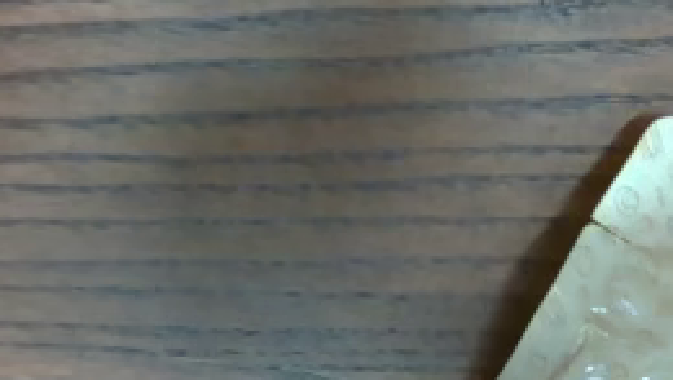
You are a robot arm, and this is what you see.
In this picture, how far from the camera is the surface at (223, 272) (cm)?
18.5
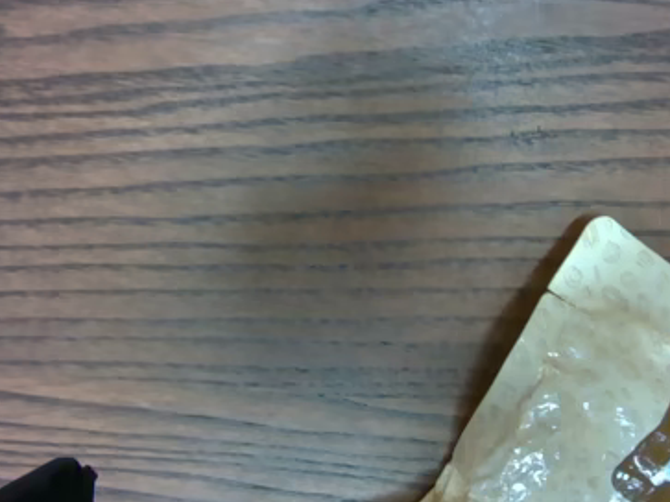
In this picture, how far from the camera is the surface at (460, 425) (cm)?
18.6
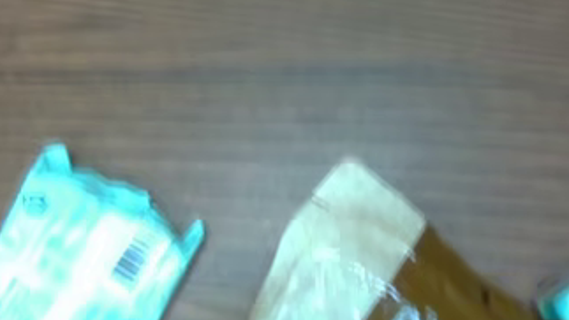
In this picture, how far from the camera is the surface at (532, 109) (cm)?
26.3
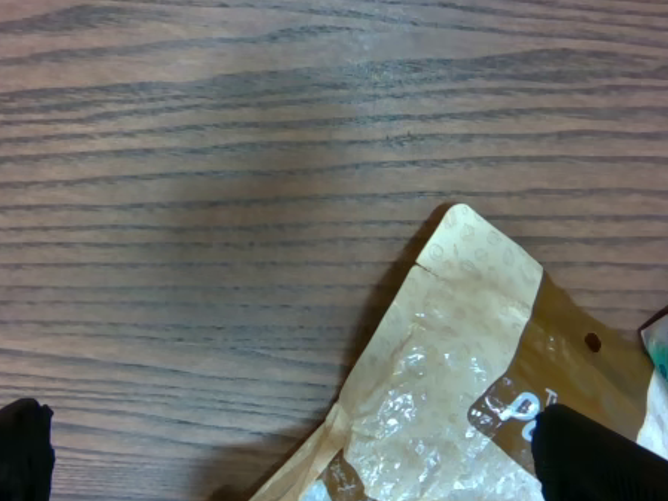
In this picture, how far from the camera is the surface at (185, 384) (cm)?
18.8
